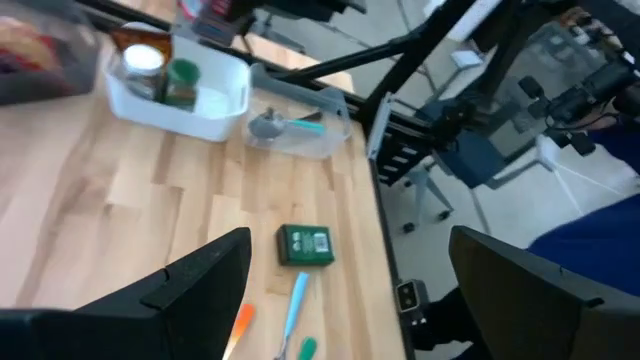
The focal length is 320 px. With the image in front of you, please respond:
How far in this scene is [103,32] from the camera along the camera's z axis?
55.5 cm

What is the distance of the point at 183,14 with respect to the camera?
0.65 m

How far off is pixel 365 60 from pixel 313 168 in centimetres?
24.0

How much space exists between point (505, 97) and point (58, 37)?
76.11 inches

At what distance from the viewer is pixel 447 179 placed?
7.977ft

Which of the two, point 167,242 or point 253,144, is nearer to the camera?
point 167,242

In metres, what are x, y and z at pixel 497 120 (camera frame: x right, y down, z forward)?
(1.002, -0.359, 1.848)

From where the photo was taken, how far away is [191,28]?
61.5 cm

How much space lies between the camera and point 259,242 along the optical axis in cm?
48.7

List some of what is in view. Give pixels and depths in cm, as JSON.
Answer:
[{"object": "white bin", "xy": [190, 122], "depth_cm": 48.8}]

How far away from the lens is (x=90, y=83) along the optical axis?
18.63 inches

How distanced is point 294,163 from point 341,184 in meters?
0.10

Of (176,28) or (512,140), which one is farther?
(512,140)

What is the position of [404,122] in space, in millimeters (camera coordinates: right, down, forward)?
(217, -161, 862)

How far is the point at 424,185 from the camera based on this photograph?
2.05 meters

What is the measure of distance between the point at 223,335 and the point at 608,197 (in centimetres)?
529.4

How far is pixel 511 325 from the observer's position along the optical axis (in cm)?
7.7

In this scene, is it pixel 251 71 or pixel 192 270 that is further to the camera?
pixel 251 71
